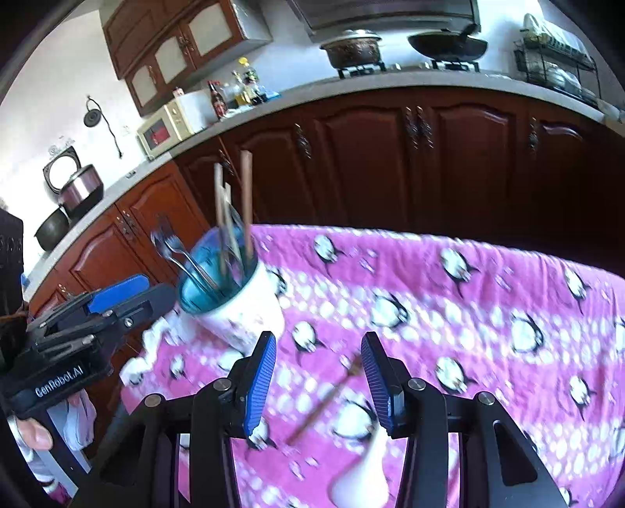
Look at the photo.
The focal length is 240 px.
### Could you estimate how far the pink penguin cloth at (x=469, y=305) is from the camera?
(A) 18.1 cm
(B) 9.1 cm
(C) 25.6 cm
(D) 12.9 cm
C

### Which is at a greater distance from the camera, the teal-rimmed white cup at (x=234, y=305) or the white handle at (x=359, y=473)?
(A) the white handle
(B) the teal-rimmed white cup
B

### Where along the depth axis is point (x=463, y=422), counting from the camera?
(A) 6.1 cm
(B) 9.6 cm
A

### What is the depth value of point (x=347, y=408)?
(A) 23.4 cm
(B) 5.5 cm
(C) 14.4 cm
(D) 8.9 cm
A

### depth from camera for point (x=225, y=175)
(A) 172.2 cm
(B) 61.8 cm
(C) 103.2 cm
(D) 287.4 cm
C

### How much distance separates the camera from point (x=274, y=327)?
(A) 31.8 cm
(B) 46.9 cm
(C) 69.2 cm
A

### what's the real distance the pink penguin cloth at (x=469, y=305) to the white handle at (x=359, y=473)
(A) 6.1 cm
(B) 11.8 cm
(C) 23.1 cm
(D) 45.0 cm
C

